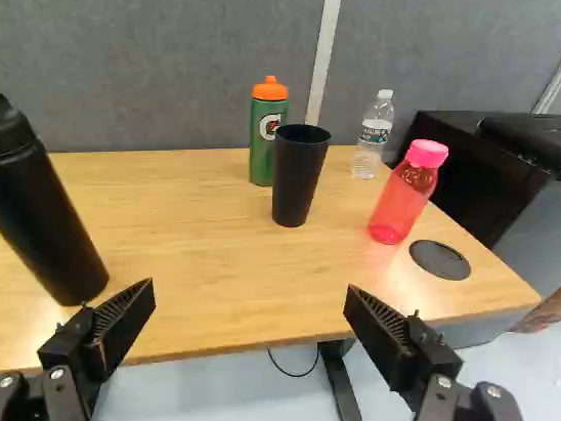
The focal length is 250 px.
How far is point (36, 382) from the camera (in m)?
0.104
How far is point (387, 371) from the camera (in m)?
0.128
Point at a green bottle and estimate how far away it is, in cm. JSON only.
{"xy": [262, 142], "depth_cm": 51.9}
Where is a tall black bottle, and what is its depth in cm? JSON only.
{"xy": [35, 214], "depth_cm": 23.5}
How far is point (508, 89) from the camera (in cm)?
77.3
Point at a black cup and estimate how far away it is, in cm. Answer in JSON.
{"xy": [299, 177], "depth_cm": 39.8}
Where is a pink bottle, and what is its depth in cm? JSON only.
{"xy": [406, 195], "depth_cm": 38.1}
